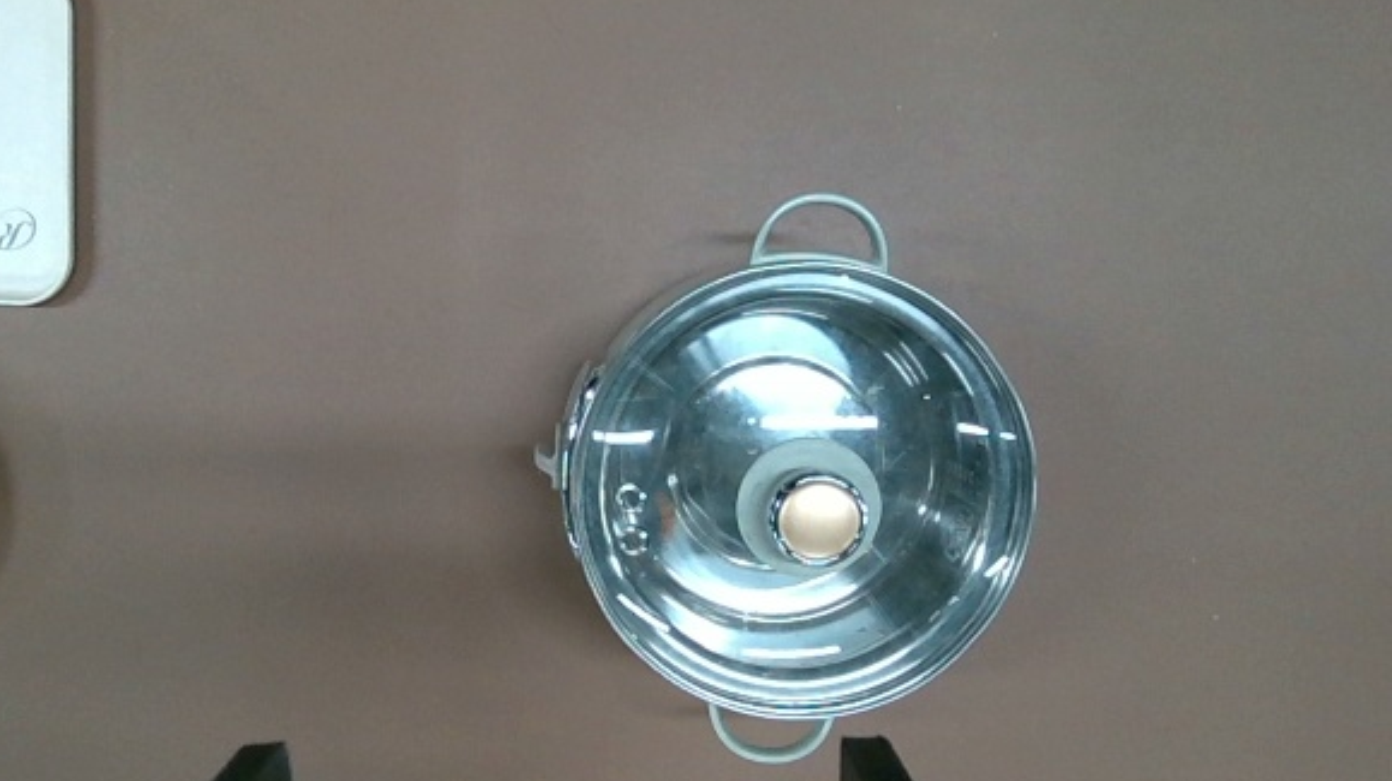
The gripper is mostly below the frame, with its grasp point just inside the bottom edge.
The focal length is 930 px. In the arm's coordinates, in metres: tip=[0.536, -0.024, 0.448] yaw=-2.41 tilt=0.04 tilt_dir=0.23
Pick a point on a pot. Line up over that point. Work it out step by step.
Pot: at (792, 462)
Going straight down, the gripper lands at: (626, 467)
Gap right in the picture ≈ 0.081 m
Gap up in the picture ≈ 0.011 m
Picture right, in the arm's axes = (cos(yaw), sin(yaw)) = (cos(-2.41), sin(-2.41)) = (-0.744, -0.668)
Picture up, in the arm's axes = (-sin(yaw), cos(yaw)) = (0.668, -0.744)
Move = gap right × picture right + gap up × picture up = 0.081 × (-0.744, -0.668) + 0.011 × (0.668, -0.744) = (-0.053, -0.062) m
Target = tip + move = (0.536, -0.024) + (-0.053, -0.062) = (0.483, -0.086) m
Distance to move = √((-0.053)² + (-0.062)²) = 0.082 m
Lined up to begin with (within 0.02 m)? 0.082 ≥ 0.02, so no
